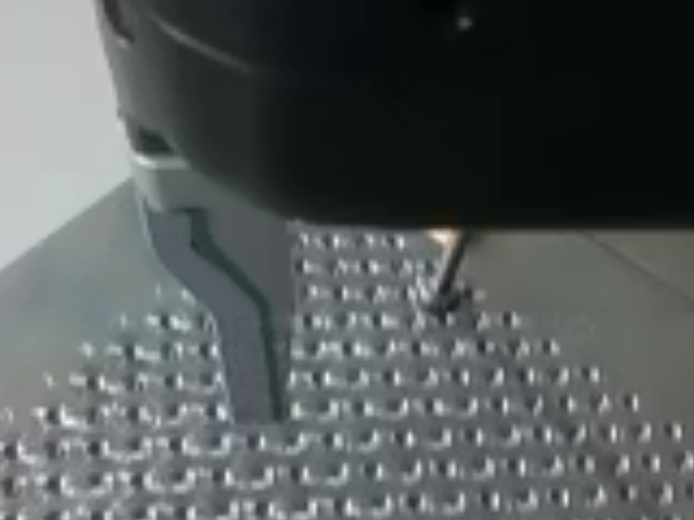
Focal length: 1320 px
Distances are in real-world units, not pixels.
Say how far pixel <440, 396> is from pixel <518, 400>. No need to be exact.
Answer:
Best guess: 32mm.
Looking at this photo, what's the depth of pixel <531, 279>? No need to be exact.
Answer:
That's 566mm.
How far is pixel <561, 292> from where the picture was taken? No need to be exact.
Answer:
That's 564mm.
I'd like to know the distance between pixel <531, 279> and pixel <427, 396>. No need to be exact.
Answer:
85mm or so.
